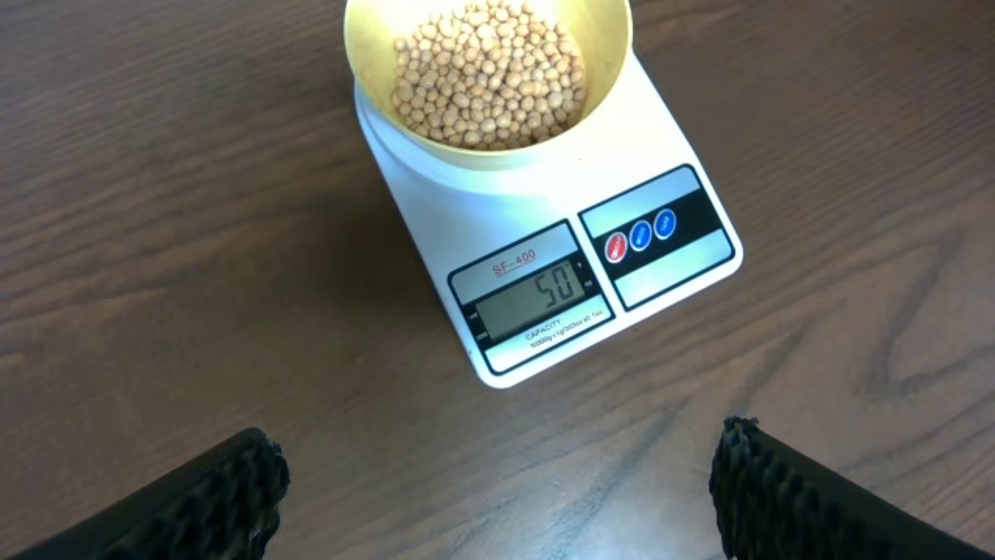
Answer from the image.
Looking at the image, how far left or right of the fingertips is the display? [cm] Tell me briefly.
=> Roughly 2.3 cm to the right.
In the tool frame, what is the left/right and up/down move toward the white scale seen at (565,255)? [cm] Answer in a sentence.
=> To line the gripper up with the white scale seen at (565,255) in its own frame, it should move 3.2 cm to the right and 2.8 cm down.
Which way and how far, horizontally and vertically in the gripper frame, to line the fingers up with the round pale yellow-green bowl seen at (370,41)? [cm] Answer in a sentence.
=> Shift 5.7 cm to the left and 7.0 cm up.
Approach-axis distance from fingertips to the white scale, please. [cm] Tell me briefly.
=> About 16.1 cm.
